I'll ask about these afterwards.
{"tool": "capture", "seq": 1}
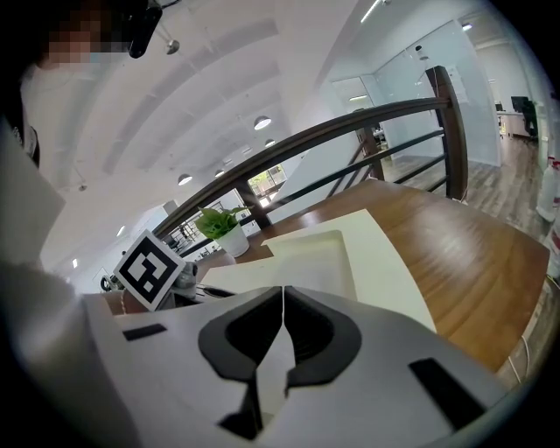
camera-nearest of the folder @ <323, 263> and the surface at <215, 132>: the folder @ <323, 263>
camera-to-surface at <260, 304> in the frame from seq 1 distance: 3 inches
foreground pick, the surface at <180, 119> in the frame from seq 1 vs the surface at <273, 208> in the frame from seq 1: the surface at <273, 208> in the frame from seq 1
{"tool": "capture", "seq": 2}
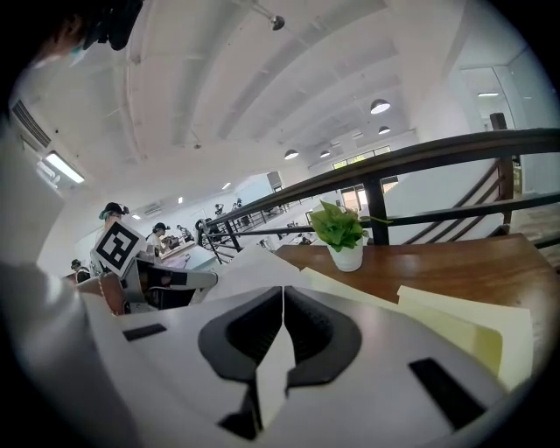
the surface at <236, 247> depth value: 59 inches
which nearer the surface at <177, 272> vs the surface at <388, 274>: the surface at <177, 272>
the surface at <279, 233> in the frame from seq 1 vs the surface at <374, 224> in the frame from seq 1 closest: the surface at <374, 224> in the frame from seq 1
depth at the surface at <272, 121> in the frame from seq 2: 147 inches
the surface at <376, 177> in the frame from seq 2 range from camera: 15 inches
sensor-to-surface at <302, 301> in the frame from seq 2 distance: 3 inches
